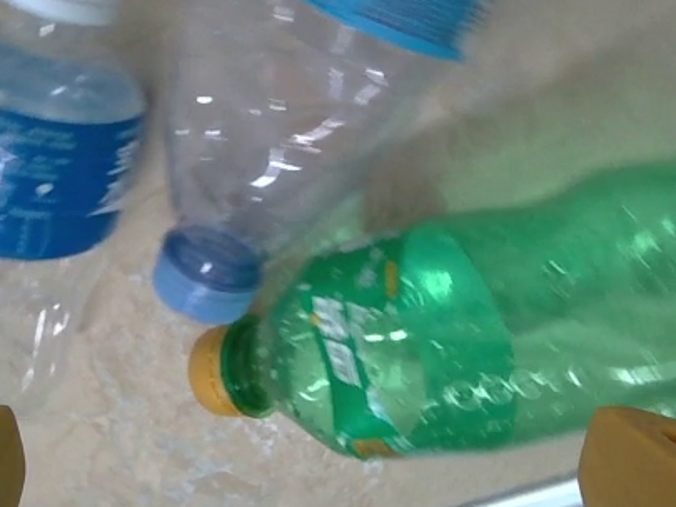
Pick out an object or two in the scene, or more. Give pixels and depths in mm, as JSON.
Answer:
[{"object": "green bottle", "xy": [518, 339], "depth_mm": 149}]

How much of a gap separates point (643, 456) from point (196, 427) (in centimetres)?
20.7

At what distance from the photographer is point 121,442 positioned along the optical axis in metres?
0.28

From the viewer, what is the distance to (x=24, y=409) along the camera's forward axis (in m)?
0.23

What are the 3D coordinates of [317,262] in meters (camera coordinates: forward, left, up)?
(0.180, 0.006, -0.002)

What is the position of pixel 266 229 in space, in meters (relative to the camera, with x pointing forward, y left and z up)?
(0.185, 0.020, 0.007)

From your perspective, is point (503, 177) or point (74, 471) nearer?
point (503, 177)

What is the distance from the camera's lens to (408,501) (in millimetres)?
246

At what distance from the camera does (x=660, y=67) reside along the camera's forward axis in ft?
0.55

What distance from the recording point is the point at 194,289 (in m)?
0.19

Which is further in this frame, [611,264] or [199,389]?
[199,389]

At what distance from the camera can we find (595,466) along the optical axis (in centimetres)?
9.5

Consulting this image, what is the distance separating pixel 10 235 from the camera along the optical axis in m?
0.18

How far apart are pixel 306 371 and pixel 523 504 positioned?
0.10 m

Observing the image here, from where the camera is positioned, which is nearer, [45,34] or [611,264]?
[611,264]

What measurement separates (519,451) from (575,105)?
11.4 cm

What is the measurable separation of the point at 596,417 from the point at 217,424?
0.19 metres

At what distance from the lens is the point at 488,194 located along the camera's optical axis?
0.635 feet
